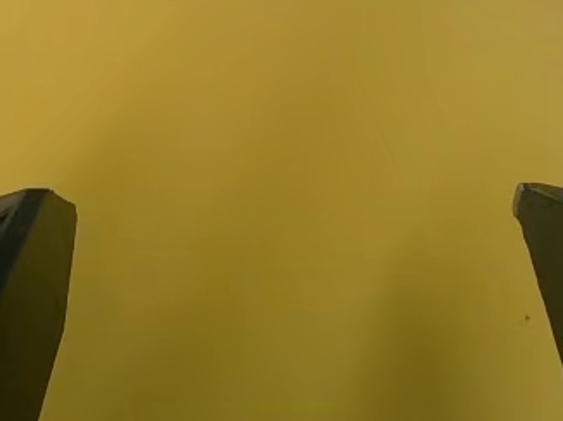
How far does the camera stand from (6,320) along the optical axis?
0.068 meters

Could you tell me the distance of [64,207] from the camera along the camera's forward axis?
9.5cm

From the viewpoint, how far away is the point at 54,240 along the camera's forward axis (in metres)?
0.089

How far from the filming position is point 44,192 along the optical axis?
0.283 feet

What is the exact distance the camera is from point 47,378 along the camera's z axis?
0.085 metres

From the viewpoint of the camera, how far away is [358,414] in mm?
113

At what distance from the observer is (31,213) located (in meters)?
0.080

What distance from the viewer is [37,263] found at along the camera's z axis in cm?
7.9

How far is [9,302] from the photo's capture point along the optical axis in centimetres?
6.9
